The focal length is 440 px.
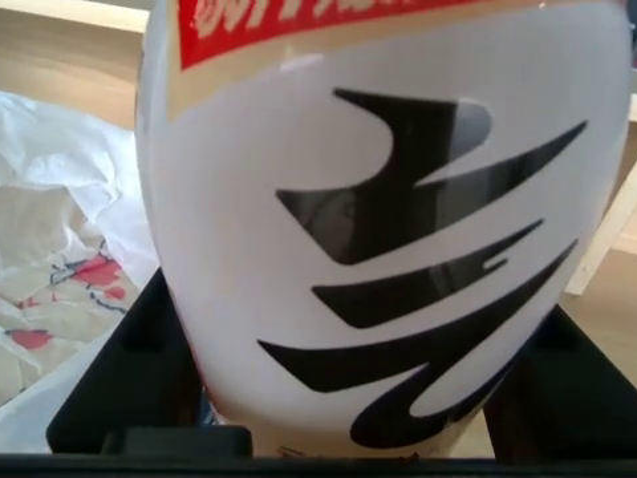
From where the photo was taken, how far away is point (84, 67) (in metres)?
0.498

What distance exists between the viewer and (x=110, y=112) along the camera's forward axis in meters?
0.523

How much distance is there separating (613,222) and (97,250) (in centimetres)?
41.9

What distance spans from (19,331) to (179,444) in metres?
0.291

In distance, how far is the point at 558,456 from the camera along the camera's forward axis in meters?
0.068

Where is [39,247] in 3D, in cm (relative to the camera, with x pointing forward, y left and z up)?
(35.5, 23.4, -0.7)

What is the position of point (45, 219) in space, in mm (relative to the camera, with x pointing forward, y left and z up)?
(369, 237, 17)

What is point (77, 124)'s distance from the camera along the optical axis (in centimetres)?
35.7

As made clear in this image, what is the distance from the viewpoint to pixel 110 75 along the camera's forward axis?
497mm

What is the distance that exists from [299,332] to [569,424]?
4.5 centimetres

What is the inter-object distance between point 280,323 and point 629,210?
0.378 m

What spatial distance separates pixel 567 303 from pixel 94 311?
39.0 centimetres

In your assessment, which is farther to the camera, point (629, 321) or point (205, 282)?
point (629, 321)

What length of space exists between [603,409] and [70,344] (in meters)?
0.302

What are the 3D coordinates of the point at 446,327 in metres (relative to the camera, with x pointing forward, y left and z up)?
(0.062, -0.018, -0.012)

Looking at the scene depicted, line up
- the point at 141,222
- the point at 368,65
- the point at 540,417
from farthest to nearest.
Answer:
the point at 141,222, the point at 540,417, the point at 368,65

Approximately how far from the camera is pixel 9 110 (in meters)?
0.327

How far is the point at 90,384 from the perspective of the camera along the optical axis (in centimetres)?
7.1

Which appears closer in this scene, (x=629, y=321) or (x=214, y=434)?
(x=214, y=434)

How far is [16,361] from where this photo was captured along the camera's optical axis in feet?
0.871

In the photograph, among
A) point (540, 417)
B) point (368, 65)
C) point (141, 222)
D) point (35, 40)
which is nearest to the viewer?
point (368, 65)

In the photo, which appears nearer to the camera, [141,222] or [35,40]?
[141,222]

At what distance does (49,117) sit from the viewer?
344mm
